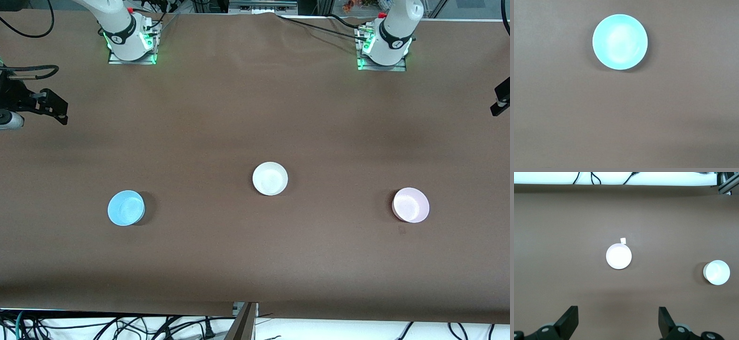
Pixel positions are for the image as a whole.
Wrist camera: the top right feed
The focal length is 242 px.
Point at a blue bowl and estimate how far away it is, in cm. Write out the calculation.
Pixel: (620, 41)
Edges: (592, 42), (648, 42)
Apparent size = 648 - 592 = 56 px
Real size ~ 12.7 cm
Depth = focal length * real size / apparent size = 242 * 12.7 / 56 = 54.9 cm
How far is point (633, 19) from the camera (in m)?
0.541
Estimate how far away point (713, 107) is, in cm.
59.7
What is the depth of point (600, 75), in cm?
57.9
